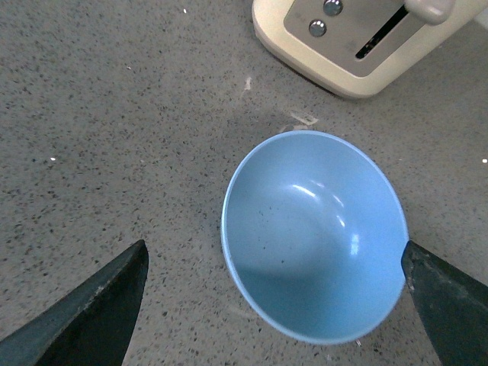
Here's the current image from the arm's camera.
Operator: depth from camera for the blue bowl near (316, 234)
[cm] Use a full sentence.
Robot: The blue bowl near (316, 234) lies at roughly 24.7 centimeters from the camera.
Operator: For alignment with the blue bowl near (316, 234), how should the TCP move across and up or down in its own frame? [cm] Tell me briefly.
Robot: It's 5.0 centimeters to the right and 8.7 centimeters down.
